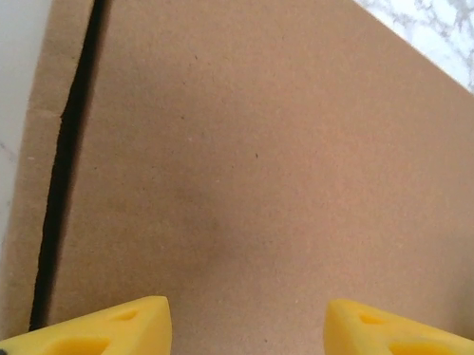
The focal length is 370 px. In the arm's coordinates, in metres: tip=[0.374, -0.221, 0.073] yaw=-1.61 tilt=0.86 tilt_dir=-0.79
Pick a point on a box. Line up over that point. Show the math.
Box: at (263, 160)
Spot straight below the gripper: (172, 292)
Error right in the image ≈ 0.039 m
Error up in the image ≈ 0.051 m
Image right, in the arm's axes = (cos(yaw), sin(yaw)) = (cos(-1.61), sin(-1.61)) = (-0.039, -0.999)
Image up, in the arm's axes = (-sin(yaw), cos(yaw)) = (0.999, -0.039)
Move = error right × image right + error up × image up = 0.039 × (-0.039, -0.999) + 0.051 × (0.999, -0.039) = (0.049, -0.041) m
Goal = tip + move = (0.374, -0.221) + (0.049, -0.041) = (0.423, -0.262) m
Distance to move = √(0.049² + (-0.041)²) = 0.064 m
Lined up before moving (within 0.02 m)? 0.064 ≥ 0.02, so no
